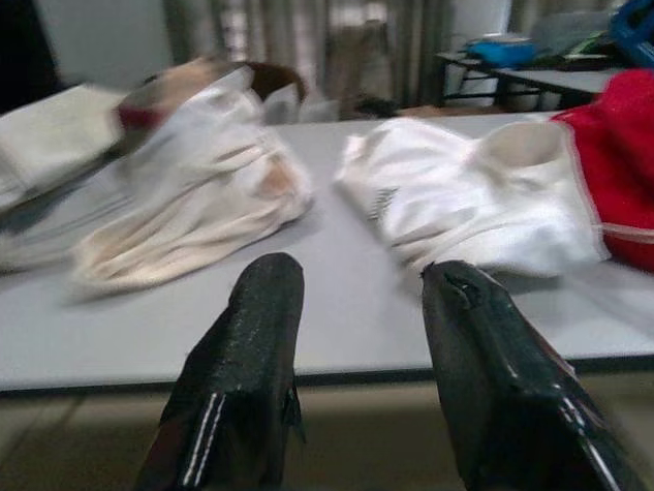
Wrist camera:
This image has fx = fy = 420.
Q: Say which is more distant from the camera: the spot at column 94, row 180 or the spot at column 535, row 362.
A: The spot at column 94, row 180.
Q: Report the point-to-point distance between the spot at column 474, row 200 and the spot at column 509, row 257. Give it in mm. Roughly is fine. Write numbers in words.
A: One hundred fourteen millimetres.
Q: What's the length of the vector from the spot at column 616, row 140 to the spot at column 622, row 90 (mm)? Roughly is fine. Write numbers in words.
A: Seventy-one millimetres.
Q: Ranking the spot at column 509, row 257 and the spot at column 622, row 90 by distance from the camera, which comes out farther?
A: The spot at column 622, row 90.
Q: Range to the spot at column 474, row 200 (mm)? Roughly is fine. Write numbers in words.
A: Three hundred eighty-six millimetres.
